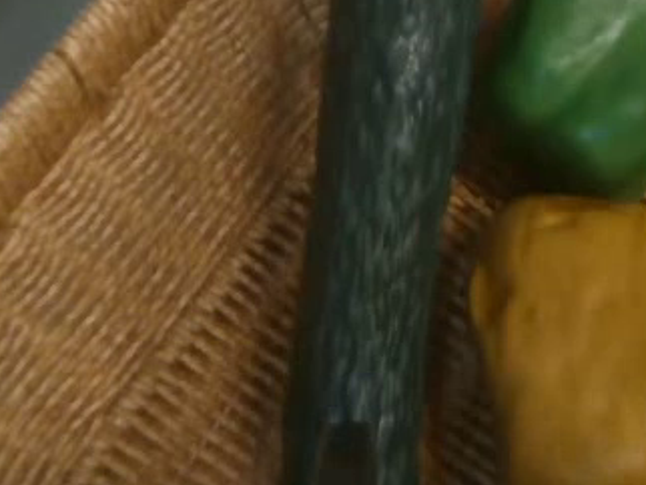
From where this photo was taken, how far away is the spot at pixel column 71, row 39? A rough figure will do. About 0.31 meters
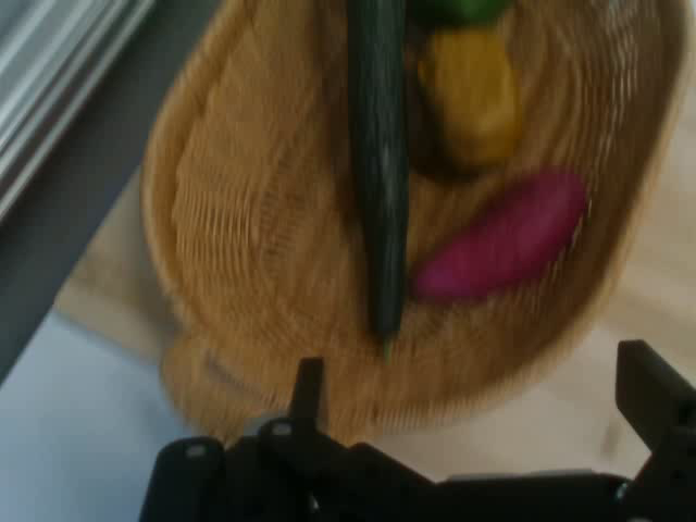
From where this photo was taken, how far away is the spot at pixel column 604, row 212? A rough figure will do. About 0.37 meters
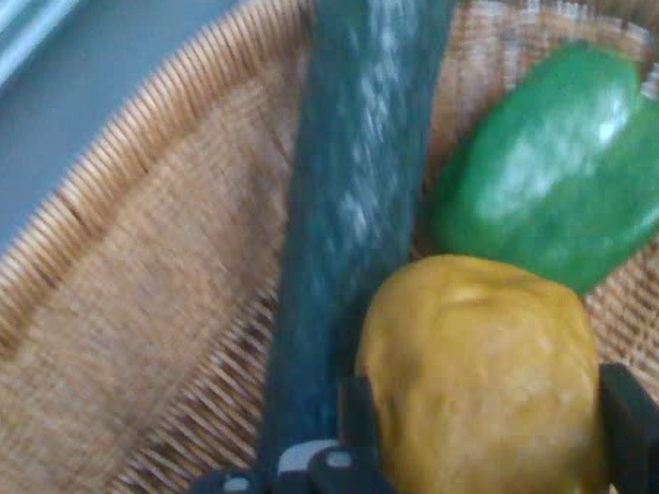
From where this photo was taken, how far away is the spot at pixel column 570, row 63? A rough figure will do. About 0.26 meters
